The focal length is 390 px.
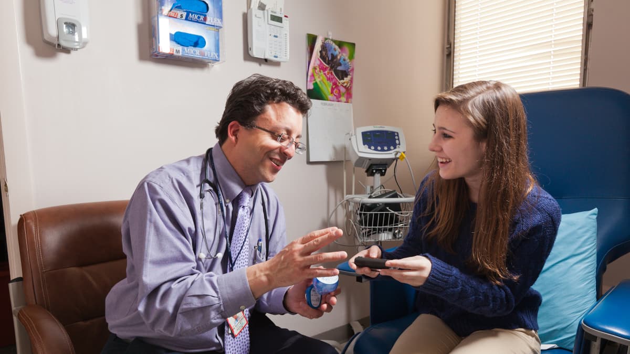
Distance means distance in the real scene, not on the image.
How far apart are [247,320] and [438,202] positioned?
755 millimetres

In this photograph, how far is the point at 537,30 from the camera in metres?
2.32

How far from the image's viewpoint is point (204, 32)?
65.9 inches

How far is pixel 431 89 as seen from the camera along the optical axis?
276 cm

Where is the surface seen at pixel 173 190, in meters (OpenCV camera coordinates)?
(-0.39, 0.04, 1.08)

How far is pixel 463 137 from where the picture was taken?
1.21m

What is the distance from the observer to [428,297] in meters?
1.36

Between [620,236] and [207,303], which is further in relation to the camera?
[620,236]

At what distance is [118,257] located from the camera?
138 centimetres

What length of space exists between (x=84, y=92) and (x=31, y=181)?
372mm

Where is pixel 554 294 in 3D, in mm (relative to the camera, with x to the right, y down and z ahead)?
(835, 410, 1357)

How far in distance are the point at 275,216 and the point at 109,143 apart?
2.40ft

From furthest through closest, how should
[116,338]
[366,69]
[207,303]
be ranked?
[366,69]
[116,338]
[207,303]

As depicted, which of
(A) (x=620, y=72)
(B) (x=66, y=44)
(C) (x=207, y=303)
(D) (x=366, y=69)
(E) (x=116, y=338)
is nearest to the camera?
(C) (x=207, y=303)

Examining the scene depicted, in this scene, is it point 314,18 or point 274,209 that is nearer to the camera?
point 274,209

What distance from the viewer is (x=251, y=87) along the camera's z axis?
1.20 meters

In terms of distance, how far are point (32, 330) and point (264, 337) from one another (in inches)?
25.7

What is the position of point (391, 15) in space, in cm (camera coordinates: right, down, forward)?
(49, -103, 249)

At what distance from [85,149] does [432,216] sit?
131 centimetres

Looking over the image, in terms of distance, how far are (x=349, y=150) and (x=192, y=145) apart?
32.9 inches

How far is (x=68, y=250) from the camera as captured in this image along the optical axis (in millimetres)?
1271

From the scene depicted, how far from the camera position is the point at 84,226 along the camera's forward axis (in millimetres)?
1308

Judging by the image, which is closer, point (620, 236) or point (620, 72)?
point (620, 236)
